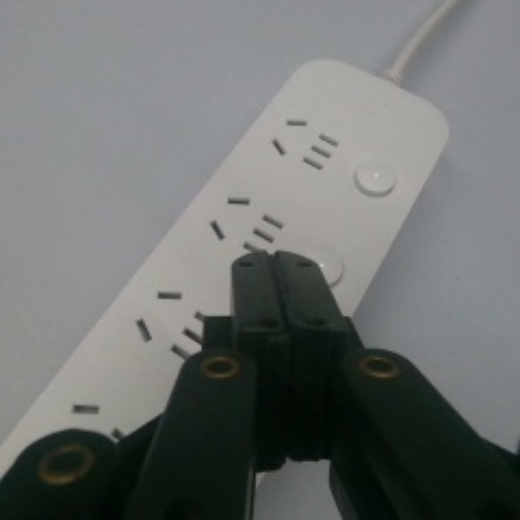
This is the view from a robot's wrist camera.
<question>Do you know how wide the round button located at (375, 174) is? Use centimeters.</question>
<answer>1.4 centimeters</answer>
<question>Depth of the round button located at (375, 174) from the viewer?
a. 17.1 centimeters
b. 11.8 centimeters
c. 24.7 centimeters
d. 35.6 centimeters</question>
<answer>a</answer>
